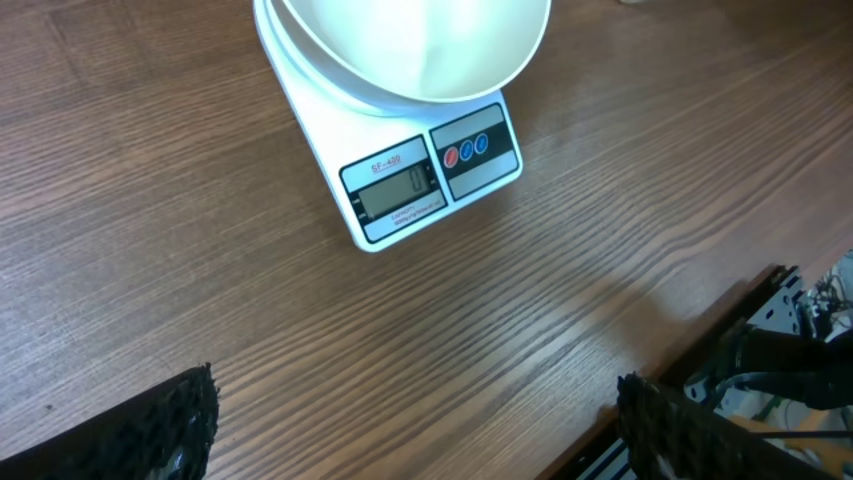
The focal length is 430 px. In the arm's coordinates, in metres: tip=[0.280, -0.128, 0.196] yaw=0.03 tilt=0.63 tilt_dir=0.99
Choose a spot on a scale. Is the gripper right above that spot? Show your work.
Scale: pixel (413, 162)
Where the gripper would land: (305, 303)
Offset right in the picture ≈ 0.069 m
Offset up in the picture ≈ 0.099 m
Picture right, in the arm's axes = (cos(yaw), sin(yaw)) = (cos(0.03), sin(0.03)) = (1.000, 0.030)
Picture up, in the arm's axes = (-sin(yaw), cos(yaw)) = (-0.030, 1.000)
Move = offset right × picture right + offset up × picture up = 0.069 × (1.000, 0.030) + 0.099 × (-0.030, 1.000) = (0.066, 0.101) m
Goal = tip + move = (0.280, -0.128) + (0.066, 0.101) = (0.346, -0.027) m
Length of the move = √(0.066² + 0.101²) = 0.121 m
Lined up (within 0.02 m)? 0.121 ≥ 0.02, so no
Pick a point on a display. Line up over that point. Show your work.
Display: pixel (404, 186)
Where the gripper would land: (305, 303)
Offset right in the picture ≈ 0.063 m
Offset up in the picture ≈ 0.082 m
Picture right, in the arm's axes = (cos(yaw), sin(yaw)) = (cos(0.03), sin(0.03)) = (1.000, 0.030)
Picture up, in the arm's axes = (-sin(yaw), cos(yaw)) = (-0.030, 1.000)
Move = offset right × picture right + offset up × picture up = 0.063 × (1.000, 0.030) + 0.082 × (-0.030, 1.000) = (0.061, 0.084) m
Goal = tip + move = (0.280, -0.128) + (0.061, 0.084) = (0.341, -0.044) m
Length of the move = √(0.061² + 0.084²) = 0.104 m
Lined up already (within 0.02 m)? 0.104 ≥ 0.02, so no
